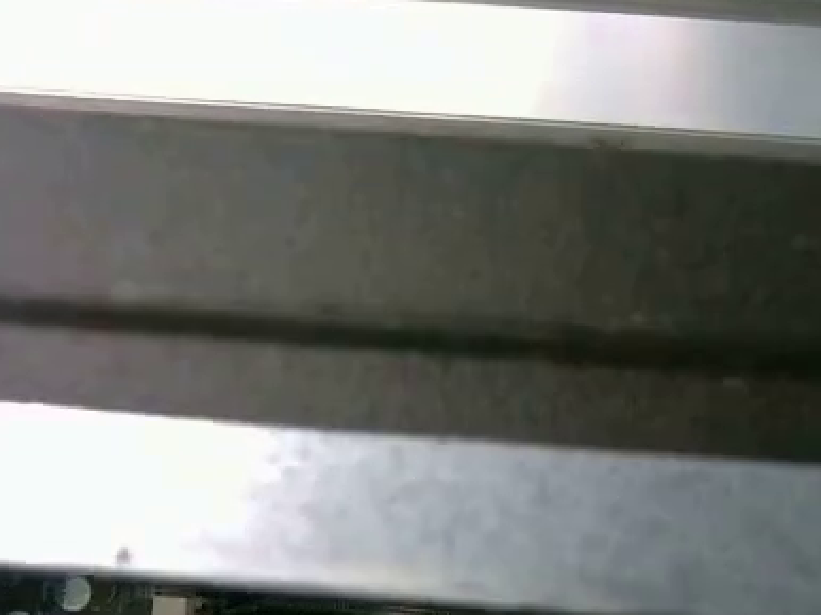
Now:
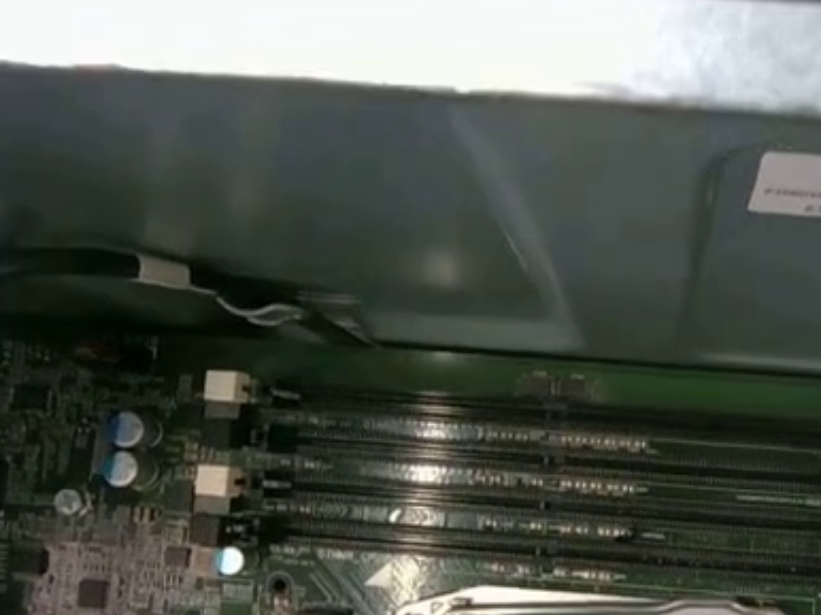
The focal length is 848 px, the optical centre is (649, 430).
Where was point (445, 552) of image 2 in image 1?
out of view
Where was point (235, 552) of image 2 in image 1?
out of view
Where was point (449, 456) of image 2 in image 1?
hidden
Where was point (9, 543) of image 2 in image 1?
out of view
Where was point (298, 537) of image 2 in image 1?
out of view
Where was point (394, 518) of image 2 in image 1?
out of view
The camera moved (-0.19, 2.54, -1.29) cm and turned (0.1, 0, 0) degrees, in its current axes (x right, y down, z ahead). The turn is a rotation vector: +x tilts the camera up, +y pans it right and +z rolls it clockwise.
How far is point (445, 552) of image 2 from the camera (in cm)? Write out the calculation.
In image 1: out of view, so can't triangulate
Depth by eye ≈ 19.0 cm
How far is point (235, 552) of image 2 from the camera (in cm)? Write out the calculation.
In image 1: out of view, so can't triangulate
Depth by eye ≈ 18.4 cm
